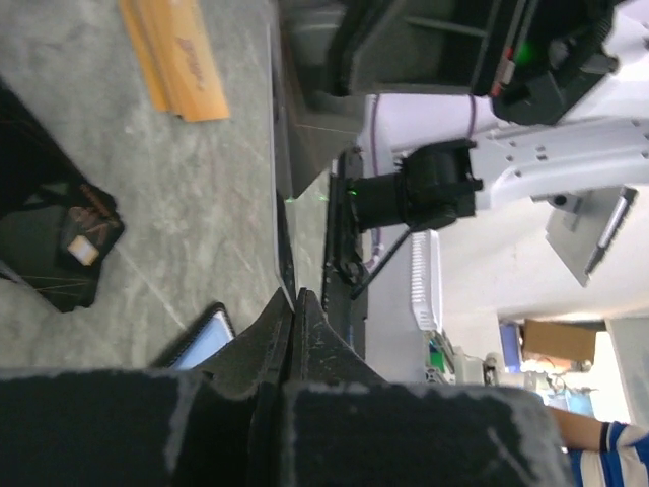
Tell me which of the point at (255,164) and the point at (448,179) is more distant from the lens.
The point at (448,179).
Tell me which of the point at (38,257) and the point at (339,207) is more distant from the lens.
The point at (339,207).
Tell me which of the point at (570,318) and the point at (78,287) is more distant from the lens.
The point at (570,318).
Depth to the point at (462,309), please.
238.6 cm.
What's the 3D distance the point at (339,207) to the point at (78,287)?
34.1 cm.
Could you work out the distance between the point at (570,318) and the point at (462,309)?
62.8 cm.
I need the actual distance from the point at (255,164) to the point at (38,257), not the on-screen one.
19.9 cm.
